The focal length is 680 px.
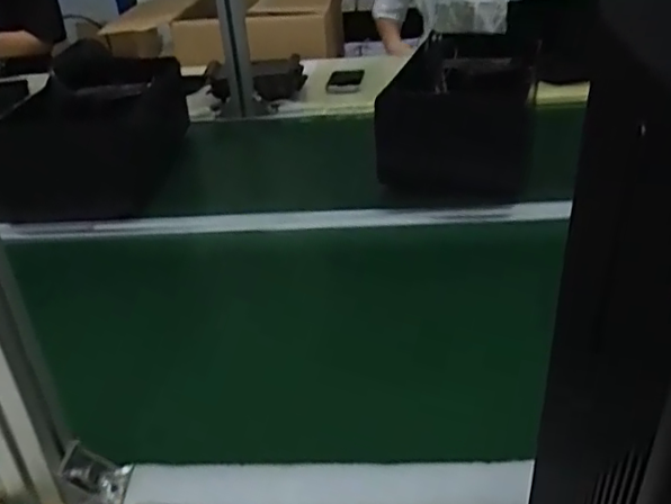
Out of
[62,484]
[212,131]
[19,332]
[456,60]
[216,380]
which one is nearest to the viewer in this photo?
[19,332]

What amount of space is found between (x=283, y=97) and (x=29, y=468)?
3.180ft

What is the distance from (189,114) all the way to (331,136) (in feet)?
0.87

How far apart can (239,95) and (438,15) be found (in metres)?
0.65

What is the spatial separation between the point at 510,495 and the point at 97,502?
0.30 m

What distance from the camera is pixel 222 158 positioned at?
4.115ft

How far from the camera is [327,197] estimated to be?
1.33m

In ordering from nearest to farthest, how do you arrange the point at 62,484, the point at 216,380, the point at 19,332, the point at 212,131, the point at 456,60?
the point at 19,332, the point at 62,484, the point at 216,380, the point at 456,60, the point at 212,131

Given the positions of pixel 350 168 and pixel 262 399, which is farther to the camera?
pixel 350 168

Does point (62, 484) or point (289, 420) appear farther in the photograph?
point (289, 420)

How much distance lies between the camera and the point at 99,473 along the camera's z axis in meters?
0.52

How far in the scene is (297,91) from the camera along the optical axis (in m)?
1.34

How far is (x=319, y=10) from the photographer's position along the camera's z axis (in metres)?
1.61

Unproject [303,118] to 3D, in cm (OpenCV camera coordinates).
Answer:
(-6.0, -25.1, 127.0)

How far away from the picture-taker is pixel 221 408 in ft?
2.12

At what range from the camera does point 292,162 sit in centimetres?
129.9

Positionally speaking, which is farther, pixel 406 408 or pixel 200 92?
pixel 200 92

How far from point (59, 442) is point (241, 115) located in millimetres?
847

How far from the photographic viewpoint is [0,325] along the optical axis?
1.392 ft

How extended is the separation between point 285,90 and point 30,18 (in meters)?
0.80

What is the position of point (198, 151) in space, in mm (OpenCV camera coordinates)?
(-249, -184, 1232)

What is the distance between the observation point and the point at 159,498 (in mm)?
505

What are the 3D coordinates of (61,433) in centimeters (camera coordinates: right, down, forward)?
(-20.2, 13.4, 49.9)
